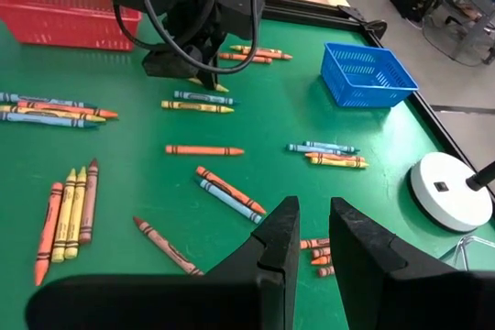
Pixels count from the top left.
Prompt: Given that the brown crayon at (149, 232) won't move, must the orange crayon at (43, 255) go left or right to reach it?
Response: right

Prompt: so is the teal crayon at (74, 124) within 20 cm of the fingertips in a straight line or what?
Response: nope

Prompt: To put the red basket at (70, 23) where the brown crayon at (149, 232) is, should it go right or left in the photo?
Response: right

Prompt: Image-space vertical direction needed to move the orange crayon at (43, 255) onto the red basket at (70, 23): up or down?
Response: up

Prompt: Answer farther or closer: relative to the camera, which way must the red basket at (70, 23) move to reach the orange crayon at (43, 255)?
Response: closer

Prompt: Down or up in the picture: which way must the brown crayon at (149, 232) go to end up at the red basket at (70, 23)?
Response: up

